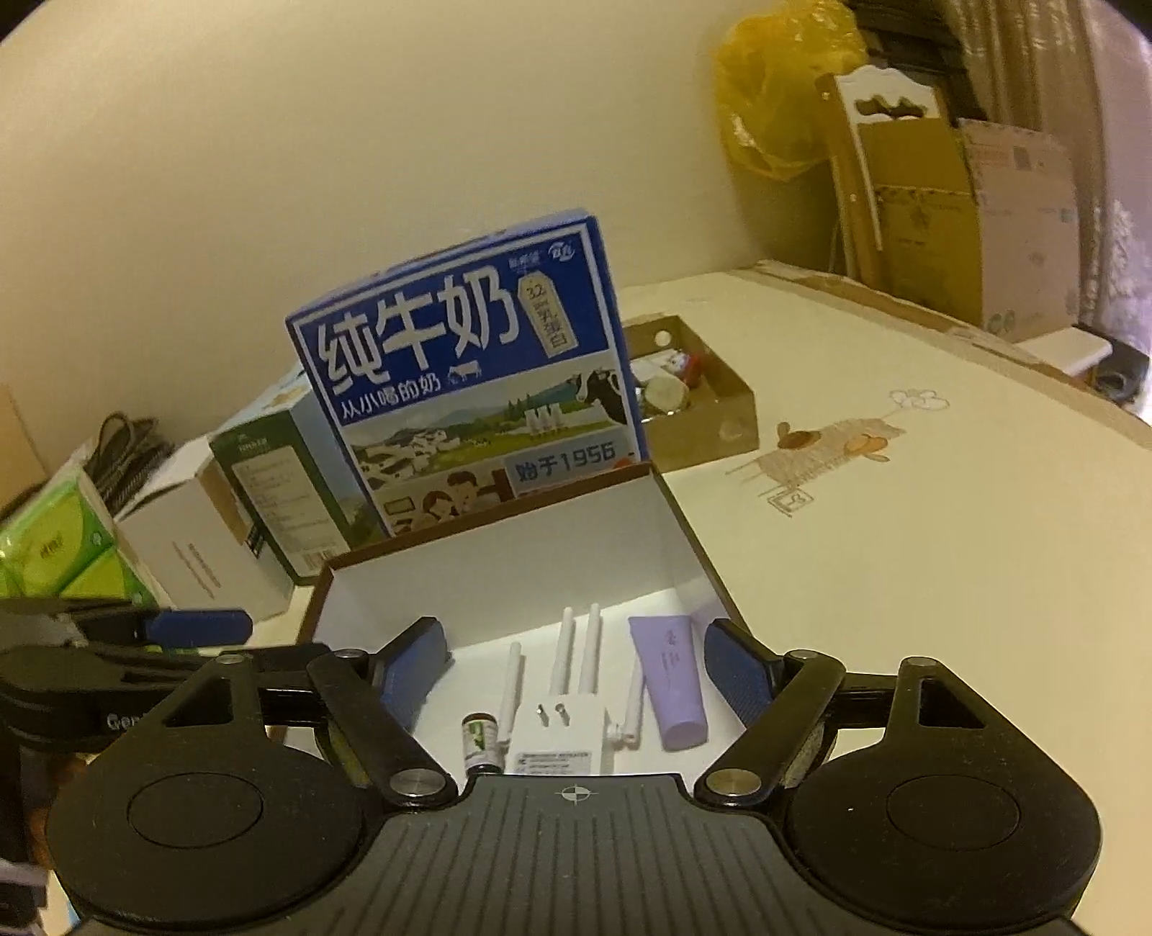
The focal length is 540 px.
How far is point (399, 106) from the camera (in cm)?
84.8
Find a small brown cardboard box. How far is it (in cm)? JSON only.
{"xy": [978, 212], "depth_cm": 56.8}
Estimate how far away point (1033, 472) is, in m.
0.388
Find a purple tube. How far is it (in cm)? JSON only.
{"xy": [666, 651], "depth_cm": 34.1}
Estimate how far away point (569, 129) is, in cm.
95.3
